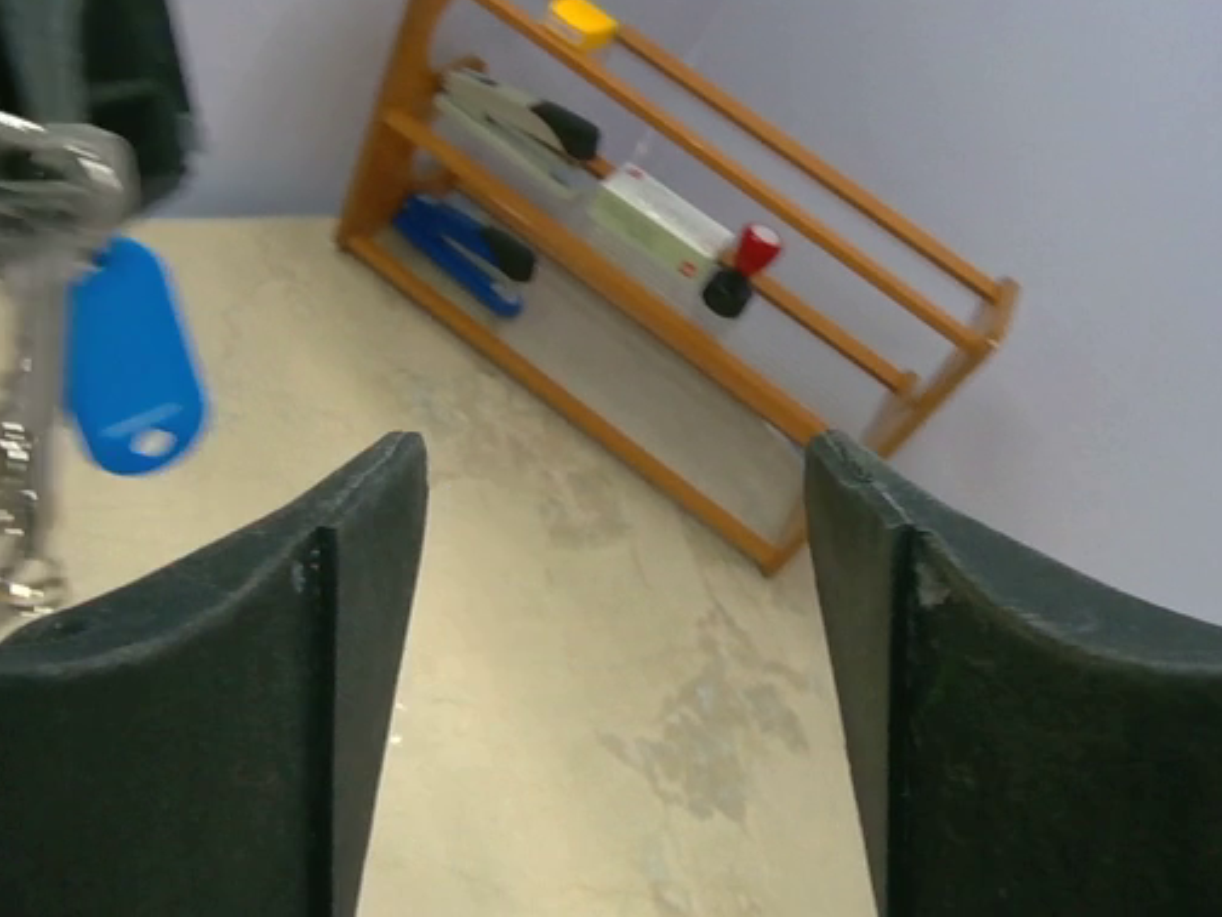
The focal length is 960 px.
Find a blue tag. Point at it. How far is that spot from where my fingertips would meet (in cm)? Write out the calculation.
Where the fingertips would meet: at (615, 448), depth ≈ 15.0 cm
Blue tag: at (134, 401), depth ≈ 16.0 cm
Forward = object depth - fingertip depth = 16.0 - 15.0 = 1.0 cm
Right of the fingertips ≈ -8.1 cm
Down from the fingertips ≈ -0.7 cm
Straight-line distance = sqrt(forward^2 + right^2 + down^2) = sqrt(1.0^2 + (-8.1)^2 + (-0.7)^2) = 8.2 cm
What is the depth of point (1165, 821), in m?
0.057
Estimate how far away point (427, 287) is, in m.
0.854
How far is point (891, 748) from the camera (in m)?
0.104
